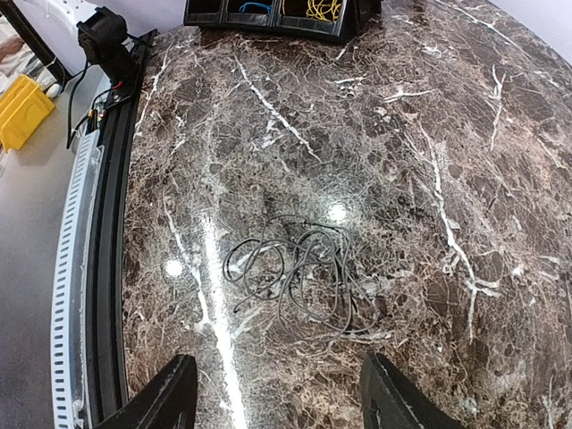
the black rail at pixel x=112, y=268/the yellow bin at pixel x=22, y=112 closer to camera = black rail
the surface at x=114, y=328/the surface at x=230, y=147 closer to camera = surface at x=114, y=328
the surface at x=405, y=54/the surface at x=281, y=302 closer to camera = surface at x=281, y=302
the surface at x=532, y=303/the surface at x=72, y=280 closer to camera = surface at x=532, y=303
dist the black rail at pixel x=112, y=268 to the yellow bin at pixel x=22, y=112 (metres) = 0.542
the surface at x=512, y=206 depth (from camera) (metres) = 0.233
